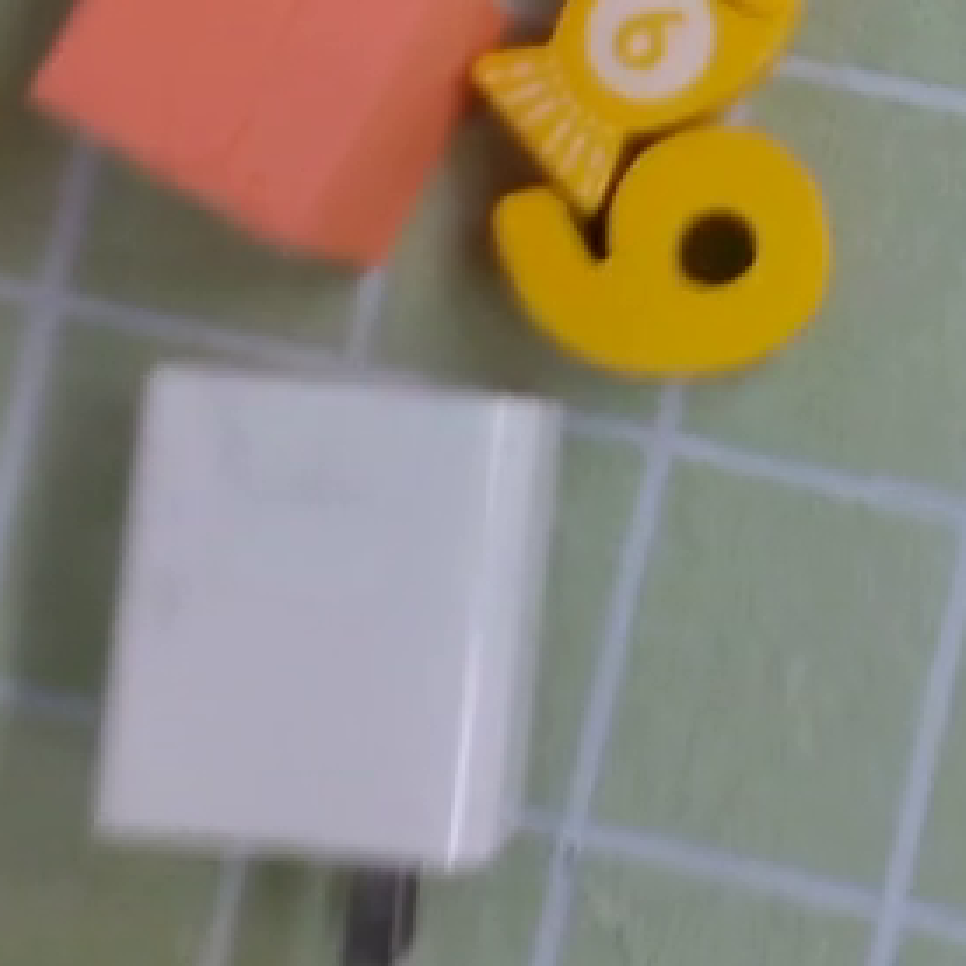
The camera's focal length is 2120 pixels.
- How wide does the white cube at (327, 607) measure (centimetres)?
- 4.7 cm.
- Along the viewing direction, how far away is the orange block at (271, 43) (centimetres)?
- 23.3 cm.
